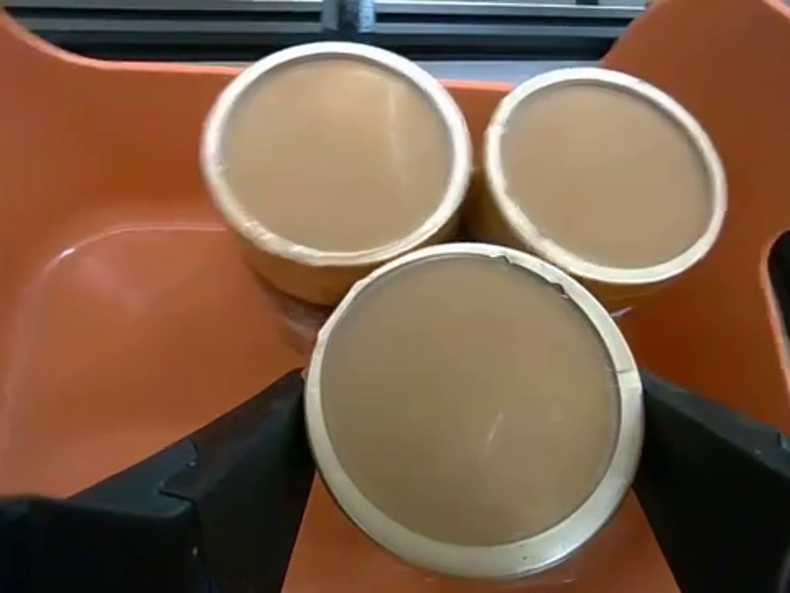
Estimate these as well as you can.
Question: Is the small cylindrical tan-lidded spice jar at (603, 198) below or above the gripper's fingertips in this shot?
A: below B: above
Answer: B

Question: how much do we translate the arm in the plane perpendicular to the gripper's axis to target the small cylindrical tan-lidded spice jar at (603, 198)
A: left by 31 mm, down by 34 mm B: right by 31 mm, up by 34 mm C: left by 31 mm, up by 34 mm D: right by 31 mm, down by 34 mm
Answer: B

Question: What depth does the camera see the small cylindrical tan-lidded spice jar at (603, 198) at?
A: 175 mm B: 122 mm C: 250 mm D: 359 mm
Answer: B

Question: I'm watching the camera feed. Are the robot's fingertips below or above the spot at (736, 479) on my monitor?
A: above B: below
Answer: A

